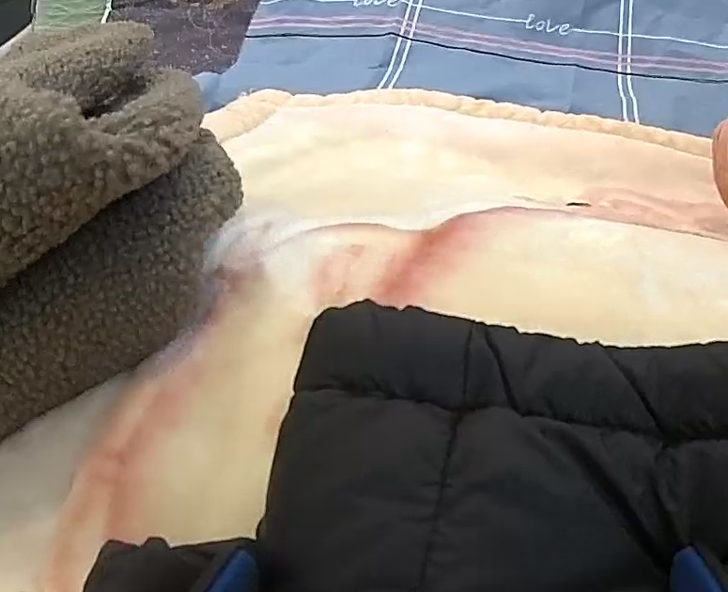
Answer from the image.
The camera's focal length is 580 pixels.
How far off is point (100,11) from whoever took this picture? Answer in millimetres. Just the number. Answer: 1022
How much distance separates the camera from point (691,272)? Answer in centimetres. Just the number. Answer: 21.8
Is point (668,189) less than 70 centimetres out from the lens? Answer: Yes.
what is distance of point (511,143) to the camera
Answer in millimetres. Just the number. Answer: 516
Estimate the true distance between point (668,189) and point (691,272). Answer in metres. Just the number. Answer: 0.292
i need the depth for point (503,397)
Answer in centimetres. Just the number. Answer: 12.5
